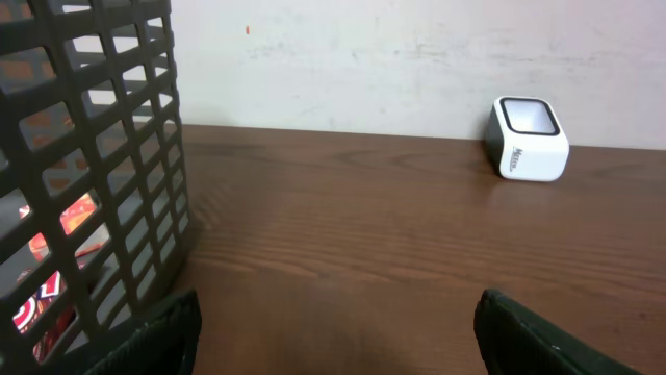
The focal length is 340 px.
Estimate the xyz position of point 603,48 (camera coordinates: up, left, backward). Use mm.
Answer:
(210, -402, -502)

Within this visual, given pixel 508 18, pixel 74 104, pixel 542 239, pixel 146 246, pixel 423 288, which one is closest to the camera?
pixel 74 104

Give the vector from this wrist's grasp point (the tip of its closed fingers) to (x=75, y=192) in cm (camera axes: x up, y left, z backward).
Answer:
(3.2, 12.4, -6.5)

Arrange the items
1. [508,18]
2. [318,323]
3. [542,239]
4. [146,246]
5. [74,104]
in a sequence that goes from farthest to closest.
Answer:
[508,18] → [542,239] → [318,323] → [146,246] → [74,104]

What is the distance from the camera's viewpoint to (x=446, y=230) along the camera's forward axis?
1.256 feet

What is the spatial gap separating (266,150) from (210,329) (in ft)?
1.07

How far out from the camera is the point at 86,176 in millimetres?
168

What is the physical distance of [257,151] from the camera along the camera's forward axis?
0.54 metres

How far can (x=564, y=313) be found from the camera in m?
0.29

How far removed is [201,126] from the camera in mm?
621

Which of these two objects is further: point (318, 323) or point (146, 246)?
point (318, 323)

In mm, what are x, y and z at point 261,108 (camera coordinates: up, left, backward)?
(144, 135, -616)

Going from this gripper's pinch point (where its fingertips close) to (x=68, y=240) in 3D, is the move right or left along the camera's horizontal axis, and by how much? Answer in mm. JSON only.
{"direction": "left", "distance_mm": 126}

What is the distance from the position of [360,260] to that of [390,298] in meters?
0.05

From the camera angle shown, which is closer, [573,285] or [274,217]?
[573,285]

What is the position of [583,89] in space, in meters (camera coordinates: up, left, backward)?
(0.159, -0.399, -0.538)

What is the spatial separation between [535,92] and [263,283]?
0.52 meters

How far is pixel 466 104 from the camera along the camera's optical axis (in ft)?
1.90

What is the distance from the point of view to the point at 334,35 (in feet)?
1.77

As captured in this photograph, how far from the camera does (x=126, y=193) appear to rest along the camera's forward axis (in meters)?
0.21

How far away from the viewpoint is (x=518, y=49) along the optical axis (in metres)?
0.52

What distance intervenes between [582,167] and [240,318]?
52.9 cm

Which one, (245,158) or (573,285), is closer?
(573,285)

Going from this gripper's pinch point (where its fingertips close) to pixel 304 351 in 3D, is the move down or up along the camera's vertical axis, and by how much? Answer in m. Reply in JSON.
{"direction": "down", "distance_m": 0.091}

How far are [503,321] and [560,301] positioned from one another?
280 mm

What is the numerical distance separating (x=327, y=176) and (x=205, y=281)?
225 mm

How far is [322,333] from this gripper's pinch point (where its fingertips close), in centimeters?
19.2
